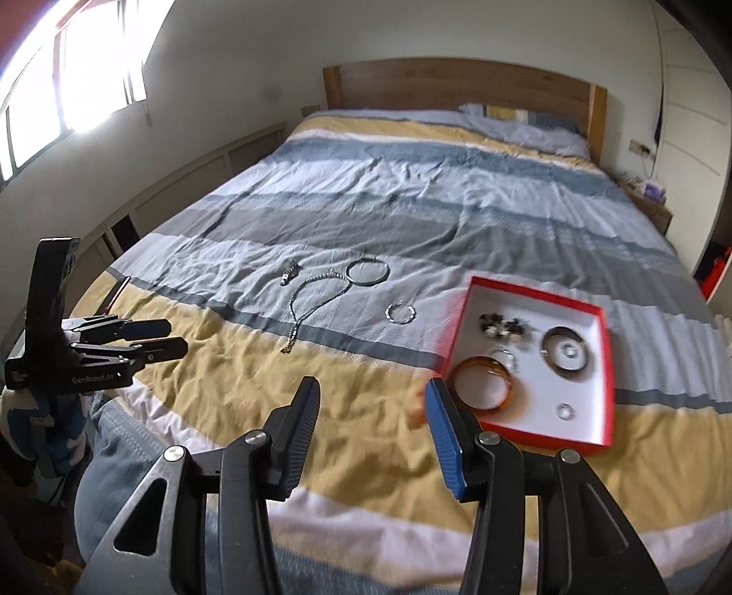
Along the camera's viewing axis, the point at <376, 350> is 35 centimeters out.
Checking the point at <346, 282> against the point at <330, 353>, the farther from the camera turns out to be the point at <346, 282>.
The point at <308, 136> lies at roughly 126 centimeters from the camera.
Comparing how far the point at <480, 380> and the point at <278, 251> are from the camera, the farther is the point at <278, 251>.
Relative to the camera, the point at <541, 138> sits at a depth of 106 centimeters.
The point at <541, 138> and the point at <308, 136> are 123 centimeters apart.
